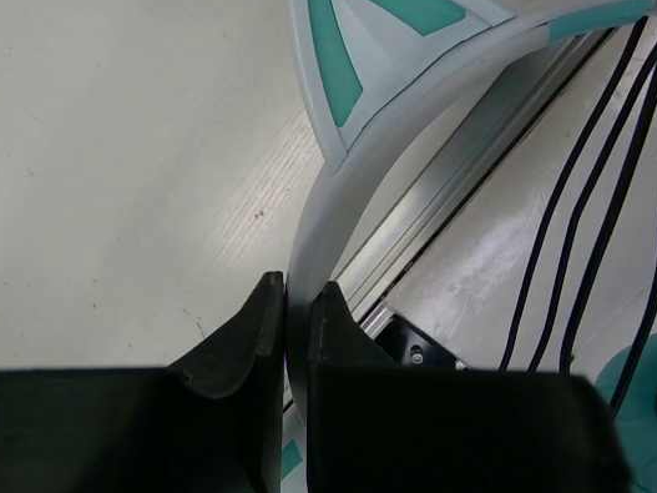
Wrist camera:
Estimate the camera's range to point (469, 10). approx. 106 millimetres
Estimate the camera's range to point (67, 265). approx. 449 millimetres
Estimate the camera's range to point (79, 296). approx. 457 millimetres
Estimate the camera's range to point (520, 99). approx. 360 millimetres
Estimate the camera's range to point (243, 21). approx. 368 millimetres
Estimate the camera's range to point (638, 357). approx. 186 millimetres
